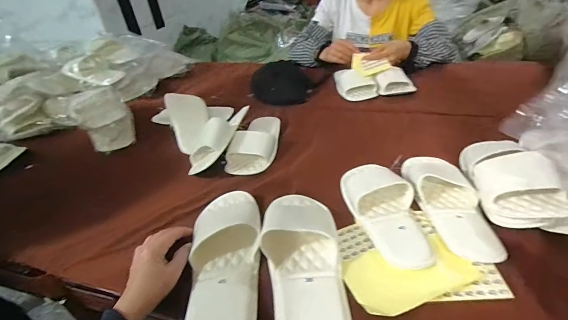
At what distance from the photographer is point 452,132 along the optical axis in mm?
793

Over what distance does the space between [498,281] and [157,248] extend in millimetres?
464

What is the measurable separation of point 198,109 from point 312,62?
49.3 centimetres

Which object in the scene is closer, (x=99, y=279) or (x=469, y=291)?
(x=469, y=291)

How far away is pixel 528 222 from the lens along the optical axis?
1.439 ft

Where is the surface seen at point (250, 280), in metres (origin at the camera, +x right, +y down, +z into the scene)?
(-0.047, 0.169, 0.434)

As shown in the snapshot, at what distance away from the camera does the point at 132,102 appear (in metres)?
1.028

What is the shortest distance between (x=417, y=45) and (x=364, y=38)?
0.906 feet

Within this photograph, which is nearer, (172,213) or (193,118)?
(172,213)

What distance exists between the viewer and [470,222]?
1.554 feet

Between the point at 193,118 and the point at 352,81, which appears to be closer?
the point at 193,118

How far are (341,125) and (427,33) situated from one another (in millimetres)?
558

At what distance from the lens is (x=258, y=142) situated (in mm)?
684

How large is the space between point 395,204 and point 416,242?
80 mm

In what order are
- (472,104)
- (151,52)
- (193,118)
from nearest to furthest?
(193,118), (472,104), (151,52)

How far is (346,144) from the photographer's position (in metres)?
0.756

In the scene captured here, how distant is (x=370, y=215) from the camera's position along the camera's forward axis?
0.508 metres

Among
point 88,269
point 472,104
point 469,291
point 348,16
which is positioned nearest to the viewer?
point 469,291

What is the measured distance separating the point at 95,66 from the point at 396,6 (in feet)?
3.476

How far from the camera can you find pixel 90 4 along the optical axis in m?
1.563

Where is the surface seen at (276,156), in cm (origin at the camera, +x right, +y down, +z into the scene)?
(-1.7, -0.9, 69.2)

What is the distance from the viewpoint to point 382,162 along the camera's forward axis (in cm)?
73.8

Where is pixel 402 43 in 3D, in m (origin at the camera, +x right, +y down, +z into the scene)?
(0.342, -0.336, 0.898)
